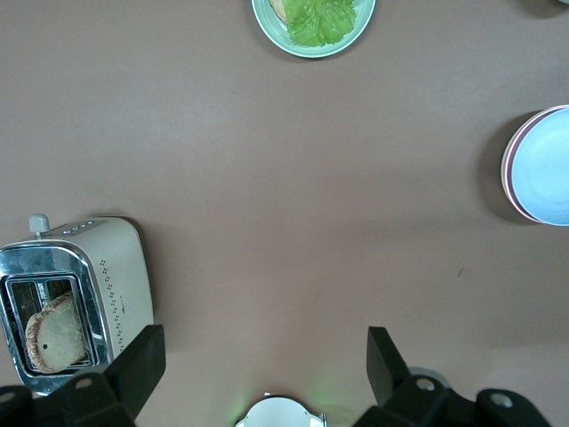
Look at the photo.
Let me know the depth of the blue plate located at (551, 165). (in mm) Return JSON.
=> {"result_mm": 592}
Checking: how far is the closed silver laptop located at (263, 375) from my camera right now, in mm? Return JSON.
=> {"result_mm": null}
Could you estimate how far the surface at (555, 20) is from the camera, in mm? Return JSON.
=> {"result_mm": 568}
